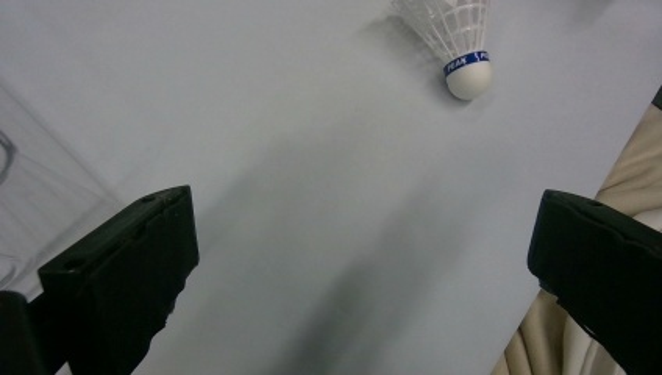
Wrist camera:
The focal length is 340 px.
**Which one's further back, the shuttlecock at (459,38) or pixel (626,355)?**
The shuttlecock at (459,38).

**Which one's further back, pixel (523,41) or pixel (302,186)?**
Pixel (523,41).

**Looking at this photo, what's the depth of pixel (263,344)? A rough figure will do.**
16 centimeters.

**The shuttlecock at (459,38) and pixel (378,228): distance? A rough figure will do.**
12 centimeters.

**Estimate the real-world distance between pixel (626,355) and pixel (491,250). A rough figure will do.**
12 centimeters.

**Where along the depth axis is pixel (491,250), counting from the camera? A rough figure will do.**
18 centimeters.

